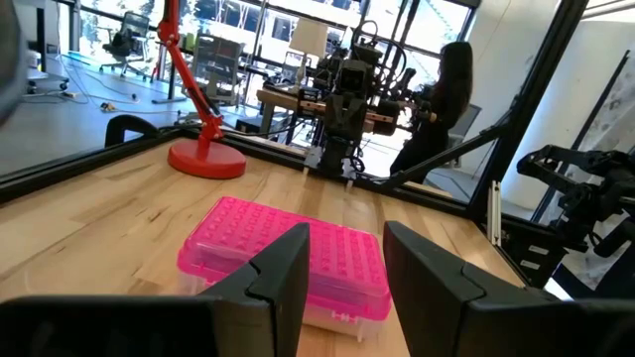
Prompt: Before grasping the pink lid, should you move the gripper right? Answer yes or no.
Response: No

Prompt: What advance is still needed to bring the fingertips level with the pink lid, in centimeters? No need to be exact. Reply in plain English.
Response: I'd say 21 centimetres.

